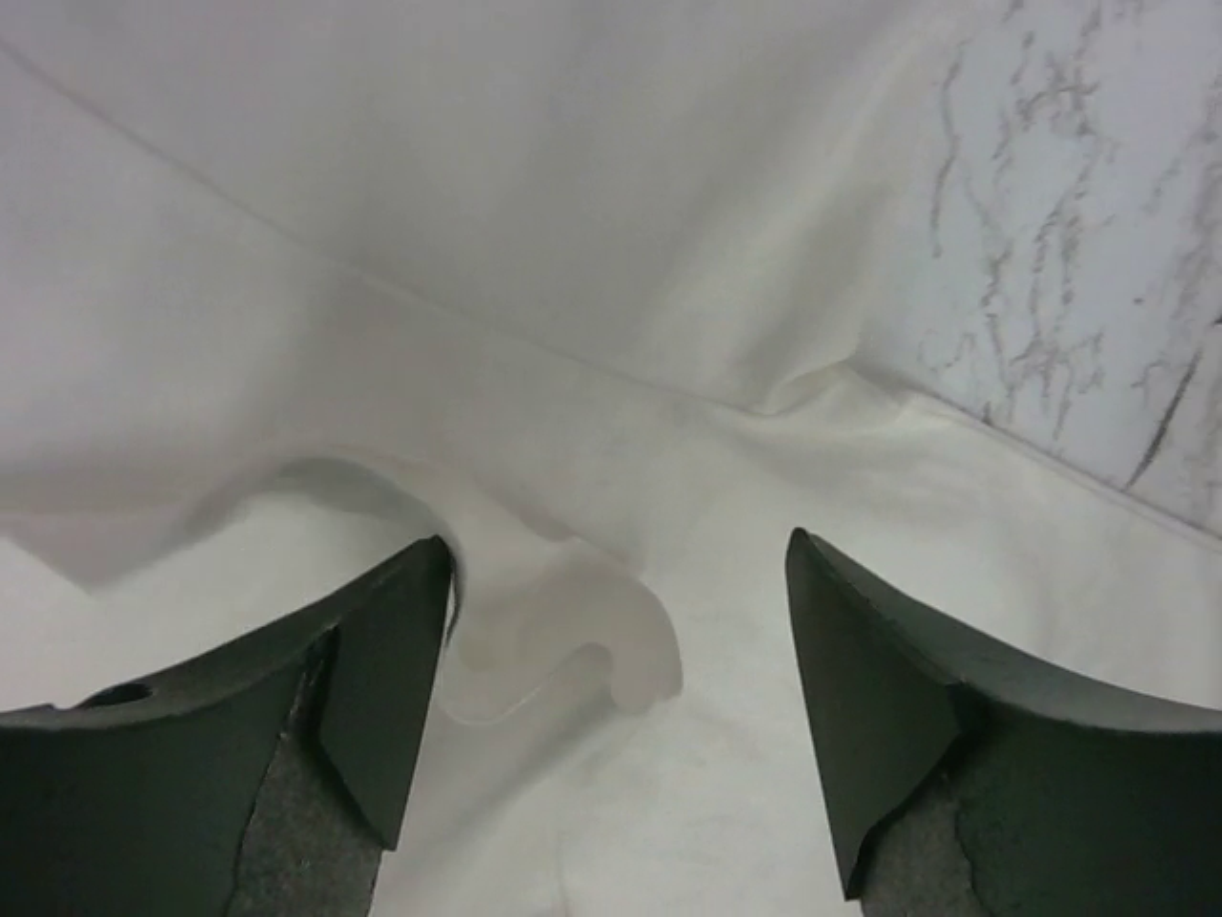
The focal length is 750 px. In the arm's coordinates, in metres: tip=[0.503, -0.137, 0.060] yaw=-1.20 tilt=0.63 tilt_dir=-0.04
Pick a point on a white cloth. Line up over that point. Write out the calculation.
White cloth: pixel (537, 266)
Spot straight below the gripper: (563, 481)
Error right in the picture ≈ -0.006 m
Error up in the picture ≈ 0.054 m
Picture right, in the arm's axes = (cos(yaw), sin(yaw)) = (cos(-1.20), sin(-1.20)) = (0.362, -0.932)
Picture up, in the arm's axes = (-sin(yaw), cos(yaw)) = (0.932, 0.362)
Move = error right × picture right + error up × picture up = -0.006 × (0.362, -0.932) + 0.054 × (0.932, 0.362) = (0.048, 0.025) m
Goal = tip + move = (0.503, -0.137) + (0.048, 0.025) = (0.551, -0.112) m
Distance to move = √(0.048² + 0.025²) = 0.054 m
Already lined up (within 0.02 m)? 0.054 ≥ 0.02, so no
